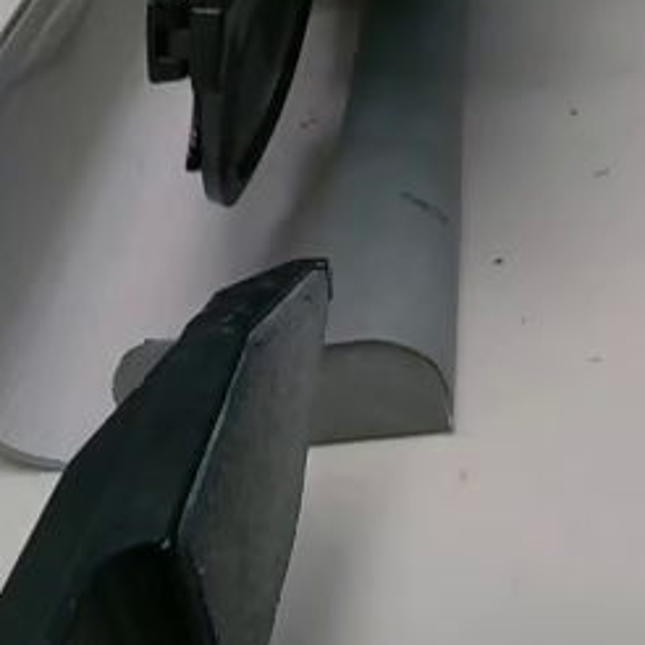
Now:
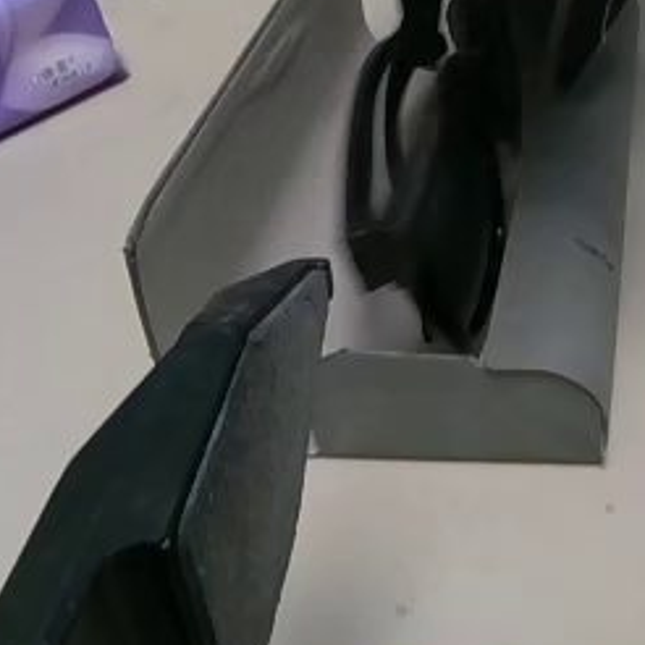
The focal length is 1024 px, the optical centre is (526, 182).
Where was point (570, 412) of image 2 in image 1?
[408, 381]
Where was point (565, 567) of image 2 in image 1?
[417, 548]
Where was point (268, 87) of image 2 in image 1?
[51, 58]
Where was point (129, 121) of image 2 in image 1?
out of view
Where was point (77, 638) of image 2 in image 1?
on the gripper
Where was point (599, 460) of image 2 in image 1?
[447, 427]
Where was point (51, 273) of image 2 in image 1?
out of view
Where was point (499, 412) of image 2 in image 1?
[332, 390]
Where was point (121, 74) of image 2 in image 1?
out of view
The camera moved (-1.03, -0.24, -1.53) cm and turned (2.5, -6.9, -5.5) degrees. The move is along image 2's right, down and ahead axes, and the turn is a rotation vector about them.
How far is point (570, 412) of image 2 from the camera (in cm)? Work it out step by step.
In image 1: (408, 381)
Lens distortion: small
Without the rotation = (408, 381) rotated by (-2.5, 6.9, 5.5) degrees = (510, 420)
Disparity in x = 510 − 570 = -60 px
Pixels from centre = 510 − 526 = -16 px
Depth = (focal length × move right − pixels from centre × move ahead) ÷ disparity = (1024 × (-1.03) − (-16) × (-1.53)) ÷ (-60) = (-1054.72 − 24.48) ÷ (-60) = -1079.2 ÷ (-60) = 18.0 cm
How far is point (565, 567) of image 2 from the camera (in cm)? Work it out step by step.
In image 1: (417, 548)
Lens distortion: small
Without the rotation = (417, 548) rotated by (-2.5, 6.9, 5.5) degrees = (503, 590)
Disparity in x = 503 − 565 = -62 px
Pixels from centre = 503 − 526 = -23 px
Depth = (focal length × move right − pixels from centre × move ahead) ÷ disparity = (1024 × (-1.03) − (-23) × (-1.53)) ÷ (-62) = (-1054.72 − 35.19) ÷ (-62) = -1089.91 ÷ (-62) = 17.6 cm
